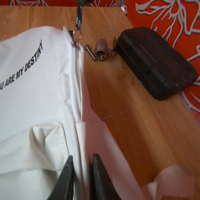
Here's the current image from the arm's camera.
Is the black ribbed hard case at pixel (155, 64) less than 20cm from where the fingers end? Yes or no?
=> no
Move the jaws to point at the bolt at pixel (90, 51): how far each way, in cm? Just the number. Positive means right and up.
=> +2.7, +4.2
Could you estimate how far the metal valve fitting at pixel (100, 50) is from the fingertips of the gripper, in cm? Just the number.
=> 33.1
